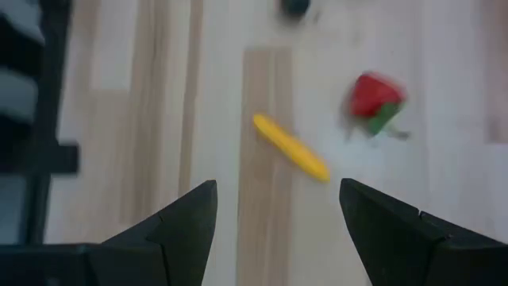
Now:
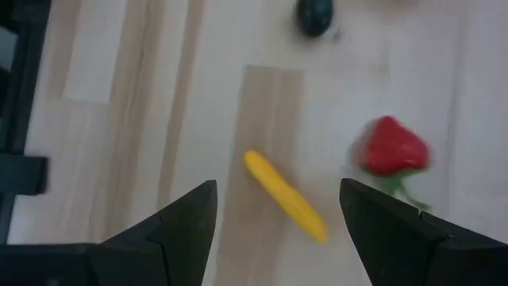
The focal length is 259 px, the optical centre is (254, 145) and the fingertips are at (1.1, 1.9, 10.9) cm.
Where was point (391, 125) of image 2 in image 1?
[370, 76]
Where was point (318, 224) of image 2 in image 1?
[321, 164]
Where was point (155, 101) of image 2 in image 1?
[170, 85]
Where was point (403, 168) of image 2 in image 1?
[384, 107]
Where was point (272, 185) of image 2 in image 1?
[278, 138]
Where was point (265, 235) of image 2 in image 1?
[277, 184]
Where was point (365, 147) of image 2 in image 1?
[351, 97]
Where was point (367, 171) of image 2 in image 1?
[356, 115]
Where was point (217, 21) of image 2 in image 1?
[216, 15]
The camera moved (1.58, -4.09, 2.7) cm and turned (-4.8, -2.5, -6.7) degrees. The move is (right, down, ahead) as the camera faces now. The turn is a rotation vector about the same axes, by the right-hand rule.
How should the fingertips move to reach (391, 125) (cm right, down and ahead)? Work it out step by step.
Match in image 1: (370, 76)
Lens distortion: small
Corrected for the turn = (370, 76) rotated by (4.8, 2.5, 6.7) degrees = (396, 66)
Disparity in y = 66 - 125 = -59 px
Pixels from centre = 66 - 145 = -79 px
Depth = (focal length * move down - pixels from centre * move ahead) / disparity = (259 * (-4.09) - (-79) * 2.7) / (-59) = (-1059.31 - (-213.3)) / (-59) = -846.01 / (-59) = 14.3 cm
Right of the camera = (x - centre x) * depth / focal length = (391 - 254) * 14.3 / 259 = 7.6 cm
Down from the camera = (y - centre y) * depth / focal length = (125 - 145) * 14.3 / 259 = -1.1 cm
Offset = (right, down, depth) - fingertips = (7.6, -1.1, 14.3) - (1.1, 1.9, 10.9) = (6.5, -3.0, 3.4) cm
Would the fingertips close on that exact spot? no
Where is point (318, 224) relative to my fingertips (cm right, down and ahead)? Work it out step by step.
Match in image 1: (321, 164)
Lens distortion: small
Corrected for the turn = (321, 164) rotated by (4.8, 2.5, 6.7) degrees = (331, 151)
Disparity in y = 151 - 224 = -73 px
Pixels from centre = 151 - 145 = 6 px
Depth = (focal length * move down - pixels from centre * move ahead) / disparity = (259 * (-4.09) - 6 * 2.7) / (-73) = (-1059.31 - 16.2) / (-73) = -1075.51 / (-73) = 14.7 cm
Right of the camera = (x - centre x) * depth / focal length = (318 - 254) * 14.7 / 259 = 3.6 cm
Down from the camera = (y - centre y) * depth / focal length = (224 - 145) * 14.7 / 259 = 4.5 cm
Offset = (right, down, depth) - fingertips = (3.6, 4.5, 14.7) - (1.1, 1.9, 10.9) = (2.5, 2.6, 3.8) cm
Would the fingertips close on that exact spot? no
